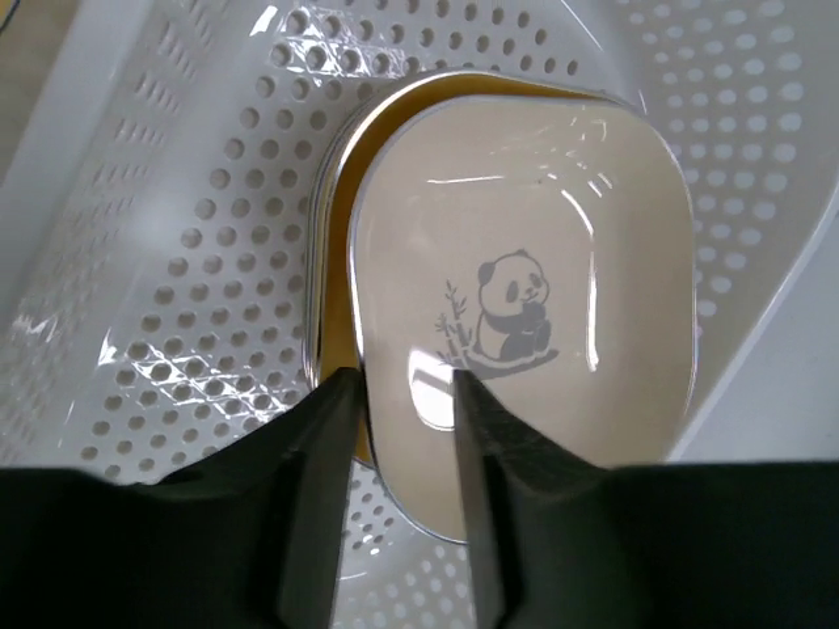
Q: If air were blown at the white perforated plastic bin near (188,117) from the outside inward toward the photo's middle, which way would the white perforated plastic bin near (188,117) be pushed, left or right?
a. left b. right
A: b. right
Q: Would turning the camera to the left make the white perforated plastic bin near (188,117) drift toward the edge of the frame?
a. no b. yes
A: a. no
